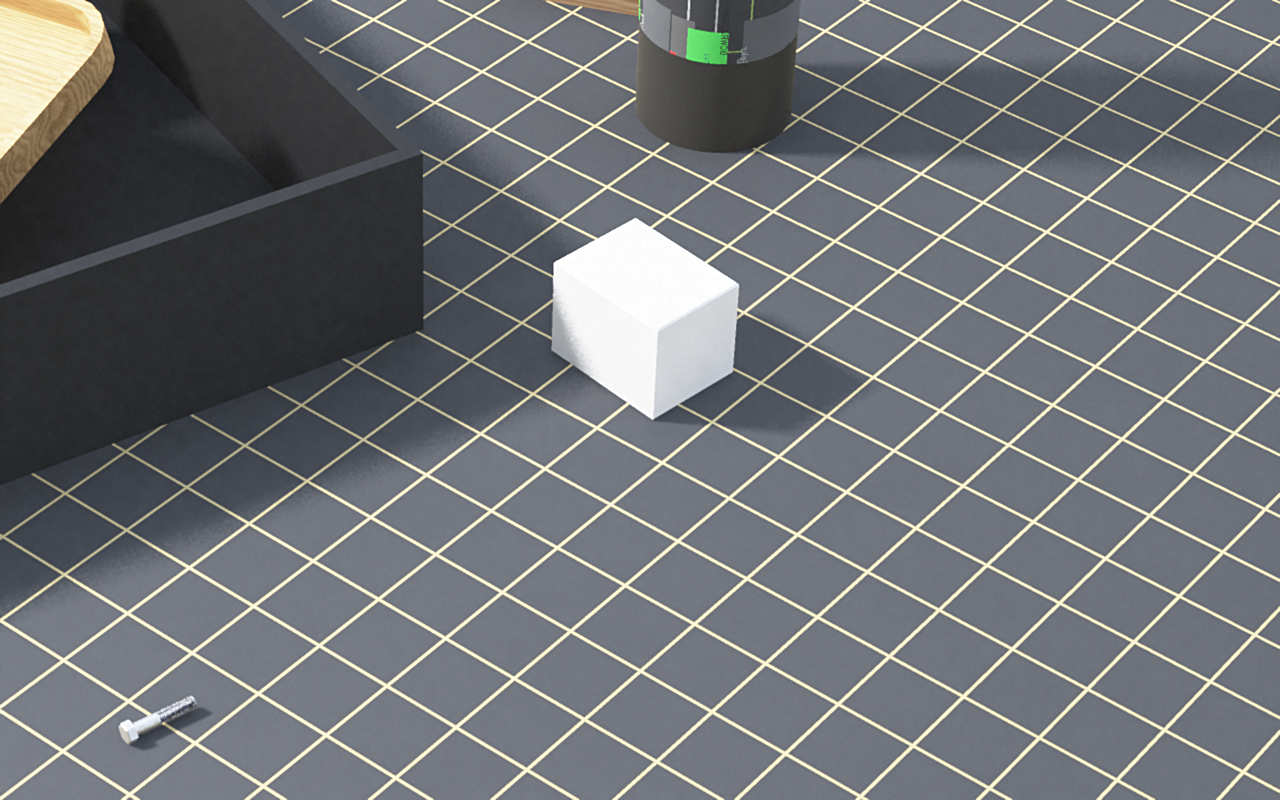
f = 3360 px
The point at 1100,122 and the bolt located at 154,719: which of them is farther from the lens?
the point at 1100,122
The point at 713,738 and the point at 662,119: which of them is farther from the lens?
the point at 662,119
The point at 1144,21 and the point at 170,281: which of them is farther from the lens?
the point at 1144,21
